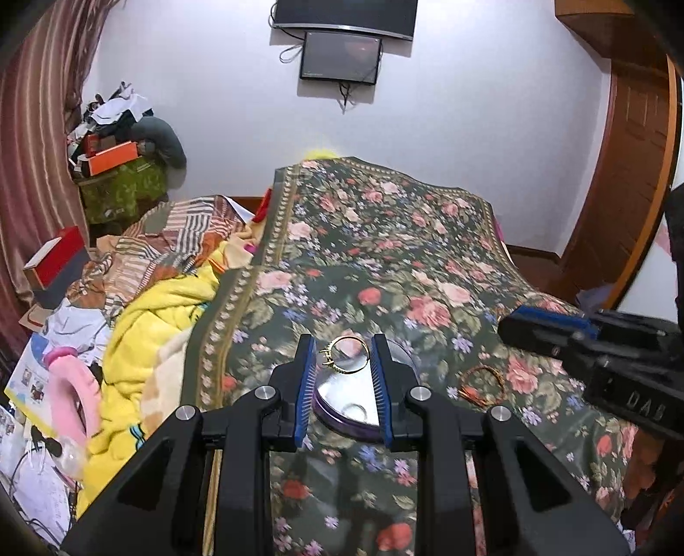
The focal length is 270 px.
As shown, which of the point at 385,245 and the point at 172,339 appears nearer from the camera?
the point at 172,339

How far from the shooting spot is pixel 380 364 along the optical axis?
0.10m

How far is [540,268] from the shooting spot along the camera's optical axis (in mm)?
1786

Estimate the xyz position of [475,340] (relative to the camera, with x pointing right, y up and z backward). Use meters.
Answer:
(0.166, -0.078, -0.295)

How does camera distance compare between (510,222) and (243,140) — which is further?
(510,222)

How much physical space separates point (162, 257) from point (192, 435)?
796mm

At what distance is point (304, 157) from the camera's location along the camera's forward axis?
55.84 inches

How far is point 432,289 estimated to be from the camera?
1.186 ft

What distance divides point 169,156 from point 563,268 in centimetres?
304.3

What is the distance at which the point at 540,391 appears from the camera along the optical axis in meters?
0.25

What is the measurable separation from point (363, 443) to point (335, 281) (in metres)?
0.21

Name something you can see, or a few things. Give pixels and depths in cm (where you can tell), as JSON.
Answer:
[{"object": "floral bedspread", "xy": [387, 239], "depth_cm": 59.5}, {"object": "yellow blanket", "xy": [152, 317], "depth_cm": 32.9}, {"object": "orange beaded bracelet", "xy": [482, 385]}, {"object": "striped curtain", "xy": [27, 139]}, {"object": "red box", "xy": [55, 261]}, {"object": "heart-shaped tin", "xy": [348, 409], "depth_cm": 21.0}]

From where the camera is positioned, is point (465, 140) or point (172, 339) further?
point (465, 140)

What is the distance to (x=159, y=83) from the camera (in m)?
0.99

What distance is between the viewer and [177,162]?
1.28m

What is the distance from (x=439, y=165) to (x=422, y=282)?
138.7cm

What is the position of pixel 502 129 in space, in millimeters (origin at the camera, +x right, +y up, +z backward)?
(1025, 952, -1283)

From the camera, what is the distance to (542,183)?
1.49m
